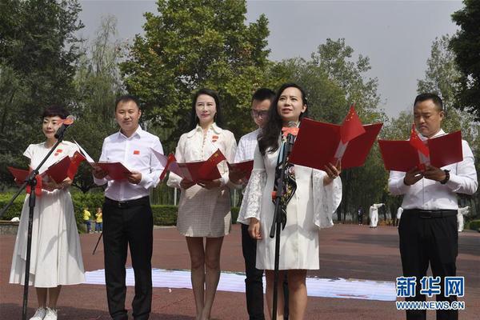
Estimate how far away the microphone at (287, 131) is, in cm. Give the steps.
Edges: (299, 122), (291, 148)
Physical size across the view ≈ 20.0 cm
Size in the image = √((299 − 291)² + (148 − 122)²) = 27 px
Focal length ≈ 630 px
Depth = focal length × physical size / size in the image = 630 × 20.0 / 27 = 466.7 cm
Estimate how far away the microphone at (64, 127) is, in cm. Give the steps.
Edges: (72, 115), (56, 138)
Physical size across the view ≈ 25.0 cm
Size in the image = √((72 − 56)² + (138 − 115)²) = 28 px
Depth = focal length × physical size / size in the image = 630 × 25.0 / 28 = 562.5 cm
